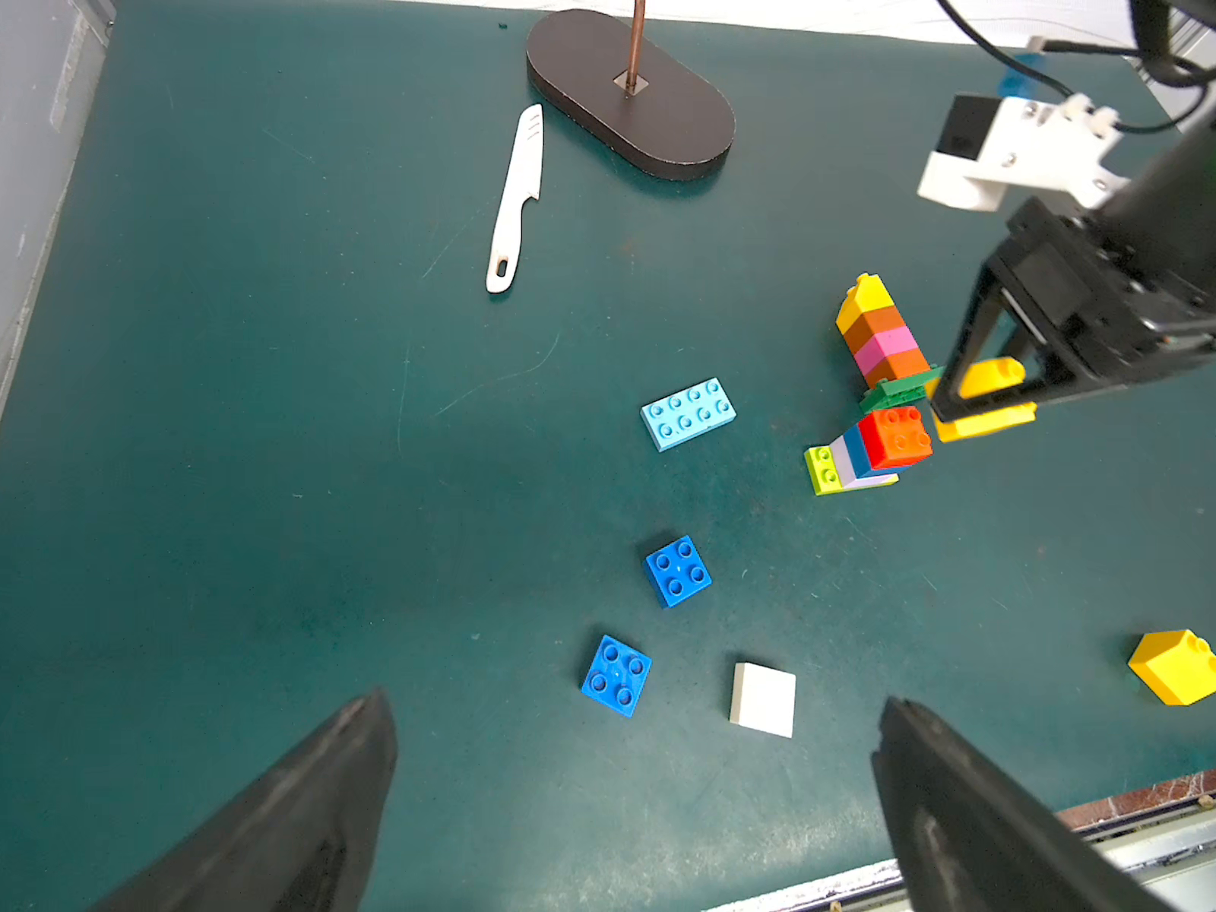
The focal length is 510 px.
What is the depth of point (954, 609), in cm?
35.0
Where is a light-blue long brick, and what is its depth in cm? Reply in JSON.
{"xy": [688, 413], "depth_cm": 36.8}
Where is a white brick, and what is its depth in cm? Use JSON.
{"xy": [762, 698], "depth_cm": 29.9}
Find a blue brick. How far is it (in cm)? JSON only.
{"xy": [617, 676], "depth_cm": 29.5}
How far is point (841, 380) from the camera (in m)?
0.406
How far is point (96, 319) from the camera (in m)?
0.343
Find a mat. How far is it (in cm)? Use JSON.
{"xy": [231, 473], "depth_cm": 32.0}
